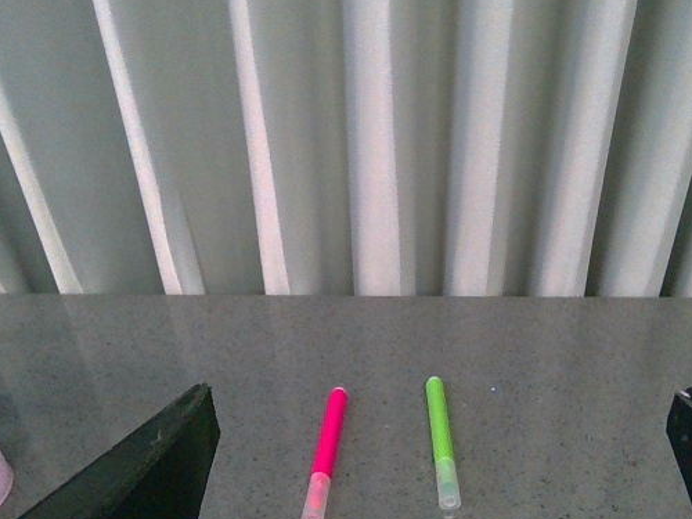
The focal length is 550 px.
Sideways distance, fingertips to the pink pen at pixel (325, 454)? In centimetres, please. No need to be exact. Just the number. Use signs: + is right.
-6
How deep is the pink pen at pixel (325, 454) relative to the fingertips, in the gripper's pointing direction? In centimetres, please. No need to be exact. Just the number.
23
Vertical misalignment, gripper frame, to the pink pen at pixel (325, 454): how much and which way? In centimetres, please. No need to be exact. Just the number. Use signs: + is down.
27
